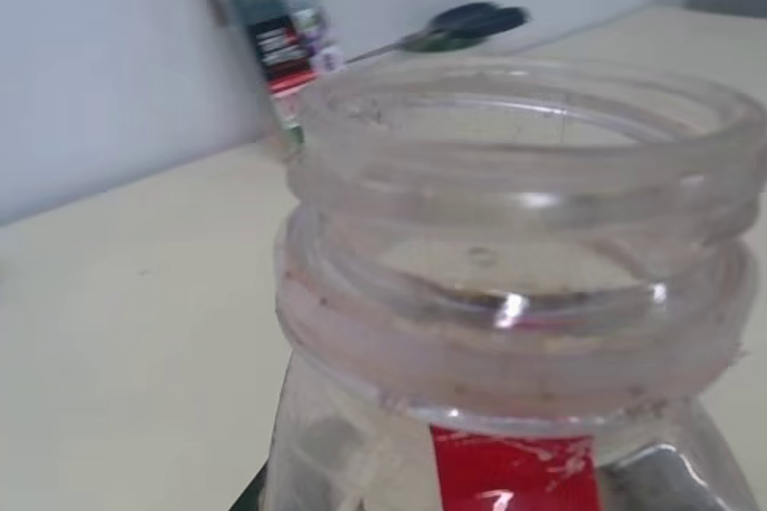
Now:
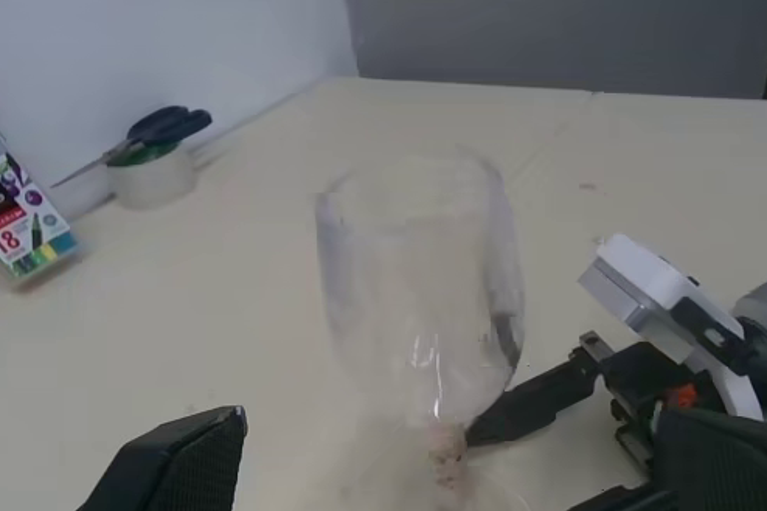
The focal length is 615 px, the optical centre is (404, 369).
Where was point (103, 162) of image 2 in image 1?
[400, 46]
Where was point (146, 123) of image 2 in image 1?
[451, 16]
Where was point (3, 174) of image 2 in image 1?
[305, 31]
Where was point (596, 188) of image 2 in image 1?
out of view
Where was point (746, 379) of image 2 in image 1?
out of view
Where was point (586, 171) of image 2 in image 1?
out of view
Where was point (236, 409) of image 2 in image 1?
on the gripper
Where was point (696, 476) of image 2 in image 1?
on the gripper
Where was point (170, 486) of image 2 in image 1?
on the gripper
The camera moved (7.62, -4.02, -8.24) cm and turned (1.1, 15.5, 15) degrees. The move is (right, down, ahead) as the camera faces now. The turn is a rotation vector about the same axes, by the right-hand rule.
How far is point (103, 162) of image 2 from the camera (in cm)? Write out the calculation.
In image 1: (400, 46)
Lens distortion: small
Corrected for the turn = (400, 46) rotated by (-1.1, -15.5, -15) degrees = (144, 77)
Disparity in y = 77 − 162 = -85 px
Pixels from centre = 77 − 369 = -292 px
Depth = (focal length × move down − pixels from centre × move ahead) / disparity = (615 × (-4.02) − (-292) × (-8.24)) / (-85) = (-2472.3 − 2406.08) / (-85) = -4878.38 / (-85) = 57.4 cm
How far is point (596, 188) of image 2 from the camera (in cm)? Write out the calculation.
In image 1: out of view, so can't triangulate
Estimated depth ≈ 49.4 cm
